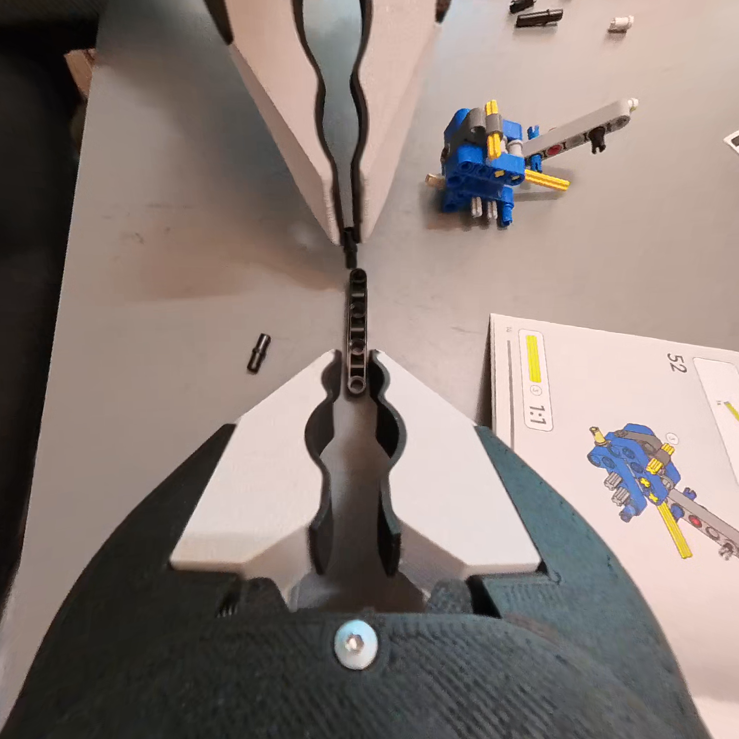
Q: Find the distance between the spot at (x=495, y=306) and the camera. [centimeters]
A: 16.6 centimetres.
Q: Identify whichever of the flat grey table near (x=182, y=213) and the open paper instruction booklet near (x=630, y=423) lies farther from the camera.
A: The flat grey table.
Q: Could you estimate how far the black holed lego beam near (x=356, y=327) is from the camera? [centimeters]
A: 15.7 centimetres.
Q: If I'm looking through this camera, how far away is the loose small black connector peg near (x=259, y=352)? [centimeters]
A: 15.2 centimetres.
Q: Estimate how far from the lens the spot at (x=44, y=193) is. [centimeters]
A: 19.4 centimetres.
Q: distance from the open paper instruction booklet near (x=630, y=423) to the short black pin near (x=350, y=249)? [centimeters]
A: 12.4 centimetres.
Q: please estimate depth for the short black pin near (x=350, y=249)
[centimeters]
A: 14.9 centimetres.
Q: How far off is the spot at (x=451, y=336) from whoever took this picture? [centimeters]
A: 16.1 centimetres.
